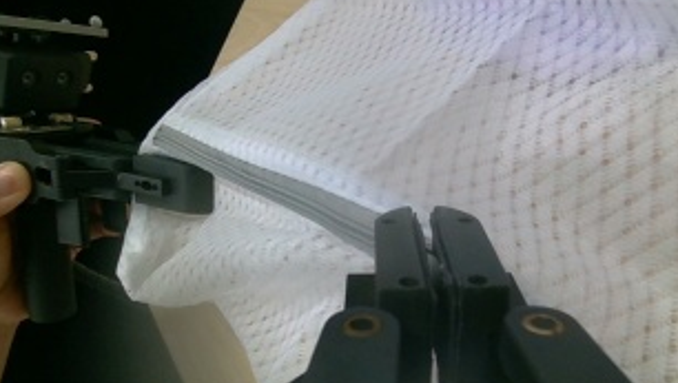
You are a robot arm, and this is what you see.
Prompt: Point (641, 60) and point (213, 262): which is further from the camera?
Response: point (213, 262)

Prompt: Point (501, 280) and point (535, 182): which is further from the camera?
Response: point (535, 182)

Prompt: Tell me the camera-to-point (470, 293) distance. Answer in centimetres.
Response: 7.2 cm

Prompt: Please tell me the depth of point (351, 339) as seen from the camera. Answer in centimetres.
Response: 6.5 cm

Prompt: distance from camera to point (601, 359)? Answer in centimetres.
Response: 5.6 cm

